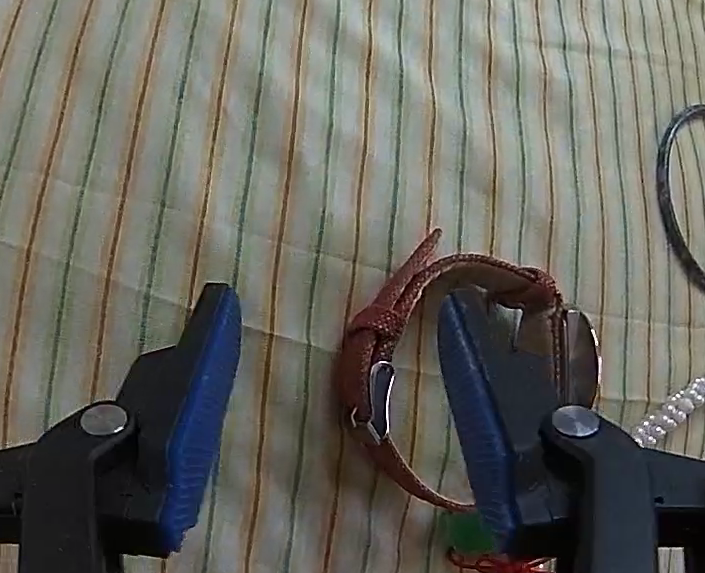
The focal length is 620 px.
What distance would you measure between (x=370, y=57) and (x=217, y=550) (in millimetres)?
127

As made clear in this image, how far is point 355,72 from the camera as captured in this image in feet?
0.491

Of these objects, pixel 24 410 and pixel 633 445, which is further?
pixel 24 410

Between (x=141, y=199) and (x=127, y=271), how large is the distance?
0.016 meters

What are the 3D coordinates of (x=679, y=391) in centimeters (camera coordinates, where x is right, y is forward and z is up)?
(9.9, 17.0, -3.7)

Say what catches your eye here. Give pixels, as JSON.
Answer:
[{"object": "watch", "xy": [433, 367]}]

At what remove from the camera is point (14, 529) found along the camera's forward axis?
0.071 meters

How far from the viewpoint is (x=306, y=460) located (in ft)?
0.447

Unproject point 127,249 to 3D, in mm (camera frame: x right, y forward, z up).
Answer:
(-49, 128, 7)

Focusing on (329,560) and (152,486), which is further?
(329,560)

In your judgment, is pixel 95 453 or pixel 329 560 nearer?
pixel 95 453

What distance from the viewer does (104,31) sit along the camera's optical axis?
5.11 inches

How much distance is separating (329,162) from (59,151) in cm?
6.3

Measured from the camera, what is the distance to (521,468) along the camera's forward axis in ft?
0.248

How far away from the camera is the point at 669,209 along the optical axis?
175mm

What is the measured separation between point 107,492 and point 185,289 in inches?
2.51

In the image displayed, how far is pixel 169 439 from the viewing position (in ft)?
0.266

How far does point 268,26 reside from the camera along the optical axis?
5.68 inches
